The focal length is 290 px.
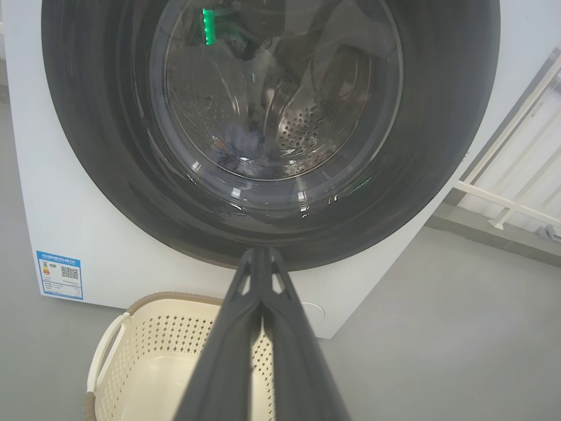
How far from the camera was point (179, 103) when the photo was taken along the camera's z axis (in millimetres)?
358

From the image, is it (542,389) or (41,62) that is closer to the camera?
(41,62)

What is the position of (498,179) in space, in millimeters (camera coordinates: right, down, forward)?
(1157, -162, 1518)

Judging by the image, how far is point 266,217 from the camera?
42.3 cm

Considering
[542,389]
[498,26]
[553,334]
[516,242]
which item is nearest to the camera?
[498,26]

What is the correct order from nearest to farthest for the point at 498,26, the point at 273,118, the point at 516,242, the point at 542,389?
1. the point at 498,26
2. the point at 273,118
3. the point at 542,389
4. the point at 516,242

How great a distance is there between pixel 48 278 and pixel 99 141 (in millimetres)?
306

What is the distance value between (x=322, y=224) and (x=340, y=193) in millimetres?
52

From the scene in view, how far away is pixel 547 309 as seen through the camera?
3.970ft

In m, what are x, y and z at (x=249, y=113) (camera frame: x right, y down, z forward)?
(-0.040, -0.128, 0.382)

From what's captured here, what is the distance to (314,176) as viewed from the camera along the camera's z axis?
1.428 feet

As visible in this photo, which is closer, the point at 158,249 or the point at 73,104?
the point at 73,104

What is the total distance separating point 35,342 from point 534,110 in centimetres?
196.6

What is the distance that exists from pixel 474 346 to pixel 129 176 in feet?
3.389

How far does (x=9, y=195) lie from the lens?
674 mm

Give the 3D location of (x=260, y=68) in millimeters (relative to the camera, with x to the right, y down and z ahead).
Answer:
(-24, -172, 350)

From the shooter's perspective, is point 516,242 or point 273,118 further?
point 516,242

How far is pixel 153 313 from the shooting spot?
44.6 centimetres

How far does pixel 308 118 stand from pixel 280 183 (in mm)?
103

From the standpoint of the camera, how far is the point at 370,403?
22.53 inches

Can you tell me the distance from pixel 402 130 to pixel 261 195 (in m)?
0.211

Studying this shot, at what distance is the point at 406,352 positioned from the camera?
0.730m

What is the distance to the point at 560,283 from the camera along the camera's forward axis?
1497 millimetres
